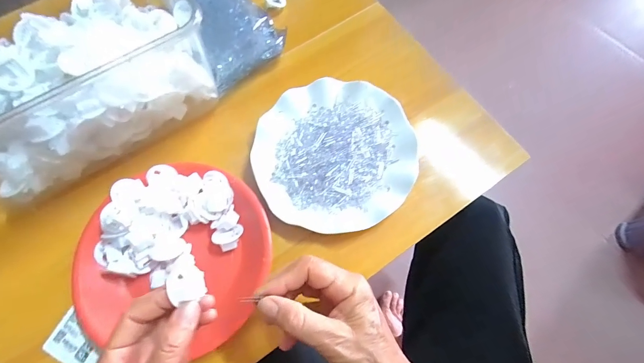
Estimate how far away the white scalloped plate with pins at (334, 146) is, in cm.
35.5
